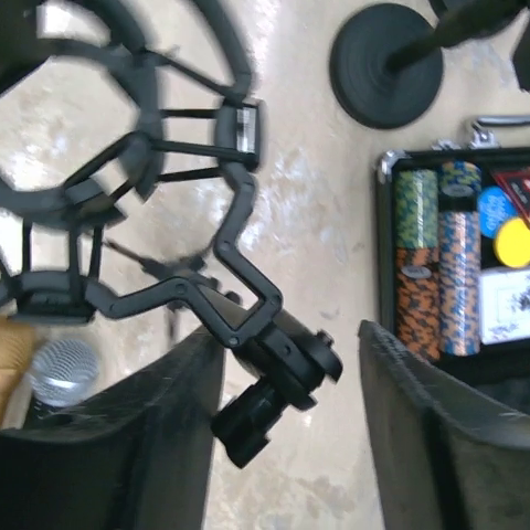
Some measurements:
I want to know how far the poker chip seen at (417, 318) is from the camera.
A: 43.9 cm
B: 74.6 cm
A
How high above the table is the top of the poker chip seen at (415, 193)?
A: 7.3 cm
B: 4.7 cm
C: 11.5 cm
B
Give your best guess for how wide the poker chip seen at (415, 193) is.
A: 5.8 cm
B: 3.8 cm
B
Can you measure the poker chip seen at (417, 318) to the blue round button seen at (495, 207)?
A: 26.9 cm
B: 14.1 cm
B
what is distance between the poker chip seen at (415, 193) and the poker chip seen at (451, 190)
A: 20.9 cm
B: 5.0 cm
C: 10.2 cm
B
